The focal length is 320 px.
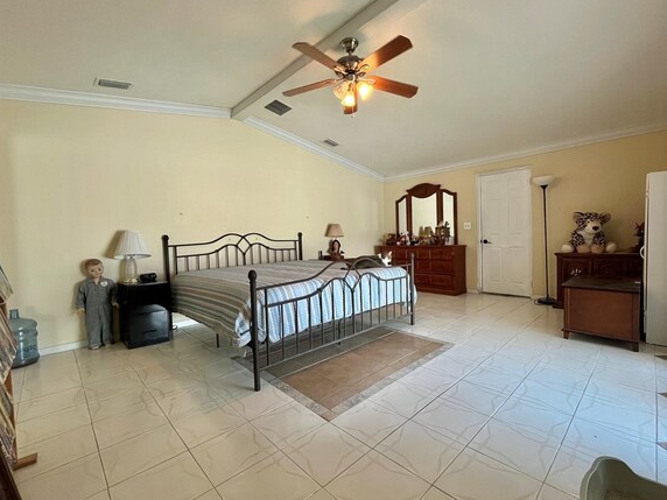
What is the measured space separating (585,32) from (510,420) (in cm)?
303

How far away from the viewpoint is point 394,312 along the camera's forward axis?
426 centimetres

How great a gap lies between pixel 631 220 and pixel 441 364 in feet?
12.1

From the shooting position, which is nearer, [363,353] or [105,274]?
[363,353]

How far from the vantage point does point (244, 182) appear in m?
4.73

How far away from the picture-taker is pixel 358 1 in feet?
7.90

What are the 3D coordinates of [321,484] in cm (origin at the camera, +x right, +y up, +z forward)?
(-6, -111, 150)

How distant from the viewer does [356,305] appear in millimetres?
3193

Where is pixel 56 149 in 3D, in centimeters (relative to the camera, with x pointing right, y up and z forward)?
(-291, 106, 337)

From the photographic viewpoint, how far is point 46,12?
2247 mm

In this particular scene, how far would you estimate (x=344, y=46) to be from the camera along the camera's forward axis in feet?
9.10

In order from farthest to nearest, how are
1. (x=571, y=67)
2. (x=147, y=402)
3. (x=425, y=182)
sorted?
(x=425, y=182), (x=571, y=67), (x=147, y=402)

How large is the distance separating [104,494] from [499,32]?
3.99m

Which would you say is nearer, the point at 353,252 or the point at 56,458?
the point at 56,458

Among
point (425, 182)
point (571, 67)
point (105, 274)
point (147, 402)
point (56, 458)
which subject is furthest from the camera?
point (425, 182)

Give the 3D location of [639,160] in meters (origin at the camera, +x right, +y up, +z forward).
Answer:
(4.08, 1.20, 4.12)

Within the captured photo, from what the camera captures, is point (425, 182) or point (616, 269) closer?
point (616, 269)

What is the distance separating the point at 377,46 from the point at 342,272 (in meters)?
2.19

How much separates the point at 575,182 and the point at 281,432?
524 centimetres

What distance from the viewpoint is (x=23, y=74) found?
9.63ft

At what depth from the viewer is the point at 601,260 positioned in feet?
13.8

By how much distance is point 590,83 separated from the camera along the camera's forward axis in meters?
3.19

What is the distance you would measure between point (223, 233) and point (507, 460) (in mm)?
4072
